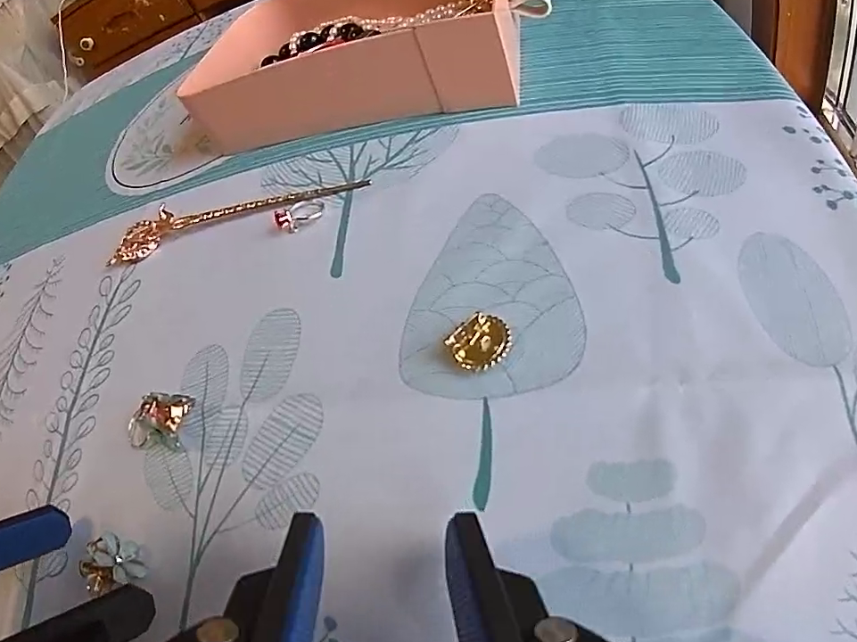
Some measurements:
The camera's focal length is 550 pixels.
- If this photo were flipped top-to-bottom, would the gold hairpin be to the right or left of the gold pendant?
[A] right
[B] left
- [B] left
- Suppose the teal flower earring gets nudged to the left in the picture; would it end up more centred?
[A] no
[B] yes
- [A] no
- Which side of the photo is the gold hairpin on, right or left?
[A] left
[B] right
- [A] left
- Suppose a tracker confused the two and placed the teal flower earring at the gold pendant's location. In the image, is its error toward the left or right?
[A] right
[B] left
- [A] right
